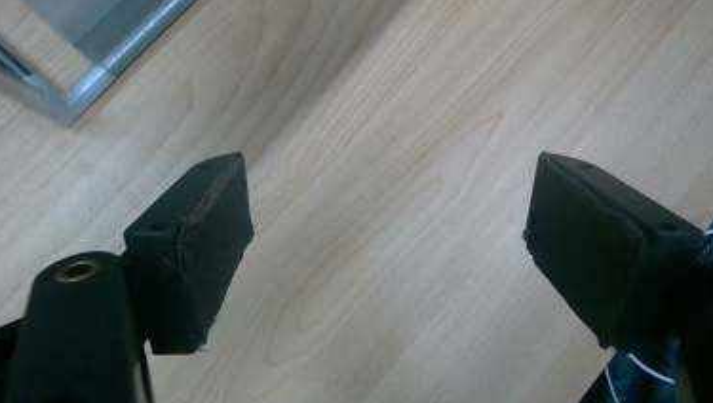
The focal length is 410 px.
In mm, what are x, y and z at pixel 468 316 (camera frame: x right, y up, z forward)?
(57, -58, 208)

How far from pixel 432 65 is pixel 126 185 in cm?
16.9

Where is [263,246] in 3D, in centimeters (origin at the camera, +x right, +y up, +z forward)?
(-4.6, -2.2, 20.6)

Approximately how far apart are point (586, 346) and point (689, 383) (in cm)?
16.6

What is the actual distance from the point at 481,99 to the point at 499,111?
1.1cm

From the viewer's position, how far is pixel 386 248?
20.9cm

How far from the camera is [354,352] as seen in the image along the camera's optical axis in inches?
8.00

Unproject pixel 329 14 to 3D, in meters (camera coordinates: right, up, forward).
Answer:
(-0.014, 0.101, 0.220)

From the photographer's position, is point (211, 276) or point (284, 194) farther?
point (284, 194)

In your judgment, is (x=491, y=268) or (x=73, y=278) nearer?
(x=73, y=278)

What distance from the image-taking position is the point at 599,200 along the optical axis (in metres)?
0.080

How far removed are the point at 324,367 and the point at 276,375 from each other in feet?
0.075

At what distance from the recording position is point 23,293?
0.650 feet

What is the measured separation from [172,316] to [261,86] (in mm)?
161

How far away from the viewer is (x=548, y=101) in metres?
0.221

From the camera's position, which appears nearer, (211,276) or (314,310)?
(211,276)

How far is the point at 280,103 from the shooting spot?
214 mm

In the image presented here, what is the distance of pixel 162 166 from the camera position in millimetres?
207

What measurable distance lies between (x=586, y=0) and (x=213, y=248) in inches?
9.76

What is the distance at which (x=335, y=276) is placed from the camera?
0.206m

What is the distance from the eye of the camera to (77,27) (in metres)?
0.211
